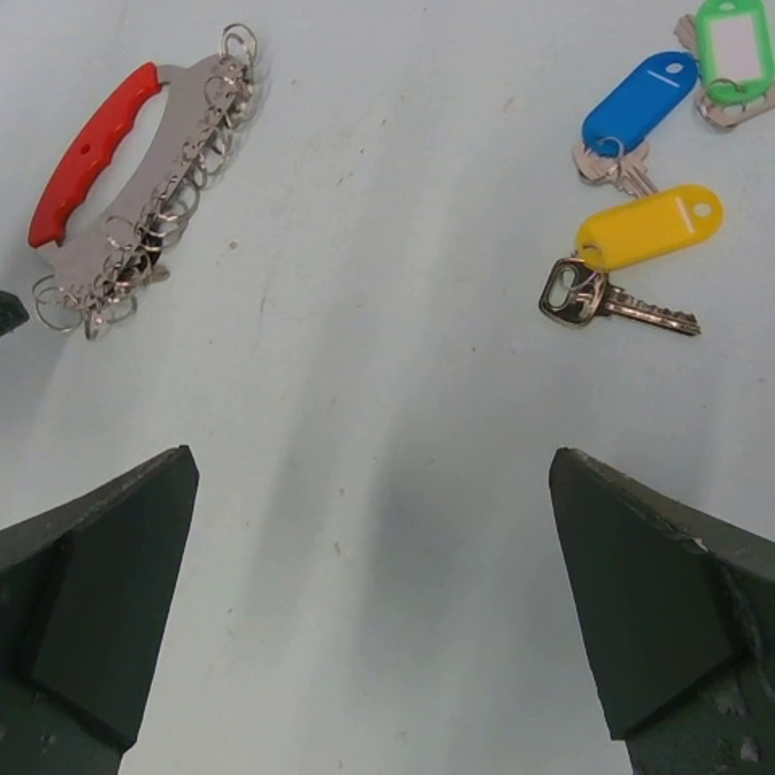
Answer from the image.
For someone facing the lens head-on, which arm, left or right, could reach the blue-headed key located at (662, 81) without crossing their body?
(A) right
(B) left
(B) left
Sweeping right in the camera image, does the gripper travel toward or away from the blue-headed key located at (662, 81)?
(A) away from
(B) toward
(B) toward
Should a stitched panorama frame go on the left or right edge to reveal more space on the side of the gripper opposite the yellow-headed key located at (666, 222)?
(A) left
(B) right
(A) left
